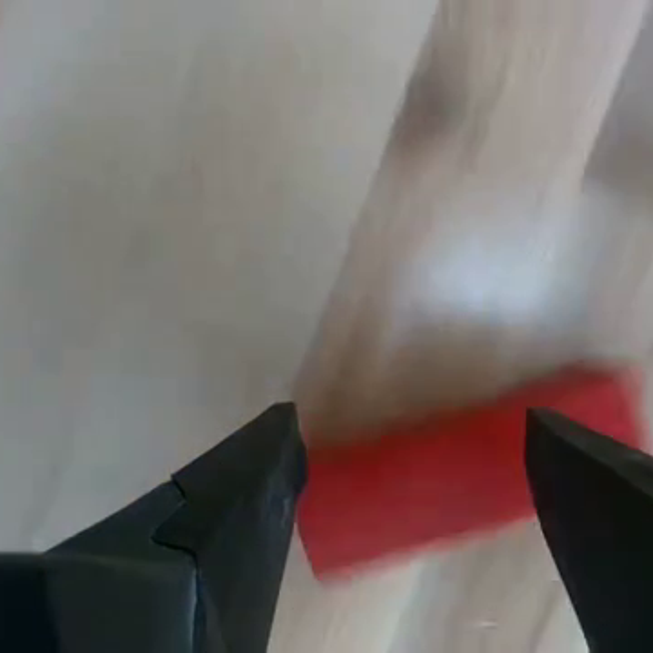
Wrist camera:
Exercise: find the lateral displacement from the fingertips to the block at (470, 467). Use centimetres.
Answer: 1.4 centimetres to the right
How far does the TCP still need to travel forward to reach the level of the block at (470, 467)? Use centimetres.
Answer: 1.4 centimetres
